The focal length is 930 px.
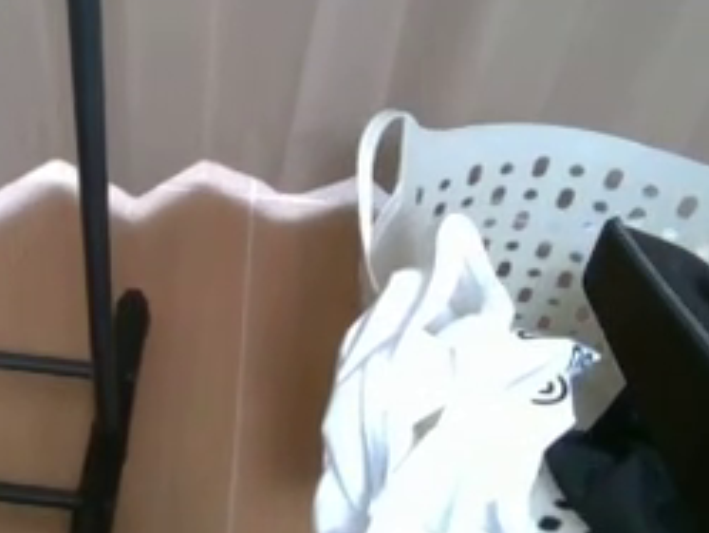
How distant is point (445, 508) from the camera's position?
64.0 centimetres

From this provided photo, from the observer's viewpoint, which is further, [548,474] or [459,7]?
[459,7]

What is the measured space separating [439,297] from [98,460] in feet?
1.407

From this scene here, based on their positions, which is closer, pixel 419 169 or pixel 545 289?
pixel 419 169

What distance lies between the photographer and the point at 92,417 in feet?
3.216

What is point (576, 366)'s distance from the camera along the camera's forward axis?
2.217ft

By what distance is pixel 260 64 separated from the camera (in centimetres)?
109.4

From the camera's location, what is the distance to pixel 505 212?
980 mm

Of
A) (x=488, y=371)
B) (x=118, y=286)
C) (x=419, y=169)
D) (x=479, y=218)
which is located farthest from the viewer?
(x=118, y=286)

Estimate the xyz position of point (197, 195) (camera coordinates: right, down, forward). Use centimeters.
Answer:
(-21.3, -9.6, 124.4)

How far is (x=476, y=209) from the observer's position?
0.961 metres

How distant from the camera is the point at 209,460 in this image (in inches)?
38.35

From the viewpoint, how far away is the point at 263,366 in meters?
1.072

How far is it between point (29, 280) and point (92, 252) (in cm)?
40.9

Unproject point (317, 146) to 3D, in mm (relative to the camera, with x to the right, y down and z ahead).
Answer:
(-49, -147, 1162)

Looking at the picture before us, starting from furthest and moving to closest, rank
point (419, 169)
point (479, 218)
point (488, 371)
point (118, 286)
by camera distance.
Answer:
1. point (118, 286)
2. point (479, 218)
3. point (419, 169)
4. point (488, 371)

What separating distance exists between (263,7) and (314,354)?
15.78 inches

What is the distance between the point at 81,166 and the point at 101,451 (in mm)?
371

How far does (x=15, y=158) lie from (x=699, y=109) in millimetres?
824

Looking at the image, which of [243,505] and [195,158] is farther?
[195,158]

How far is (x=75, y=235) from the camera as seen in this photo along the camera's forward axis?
3.803 ft

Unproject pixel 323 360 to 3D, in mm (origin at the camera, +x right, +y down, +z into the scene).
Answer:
(-39, 110, 1094)

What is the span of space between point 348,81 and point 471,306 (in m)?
0.485
